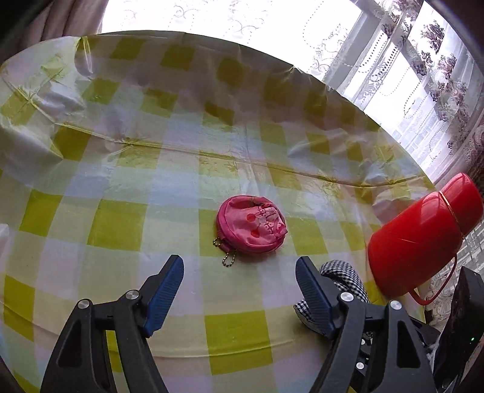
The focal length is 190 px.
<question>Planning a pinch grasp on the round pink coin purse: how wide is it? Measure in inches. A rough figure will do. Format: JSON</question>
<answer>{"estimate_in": 3}</answer>
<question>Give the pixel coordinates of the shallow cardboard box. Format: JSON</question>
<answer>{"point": null}</answer>
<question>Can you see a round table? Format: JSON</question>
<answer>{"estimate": true}</answer>
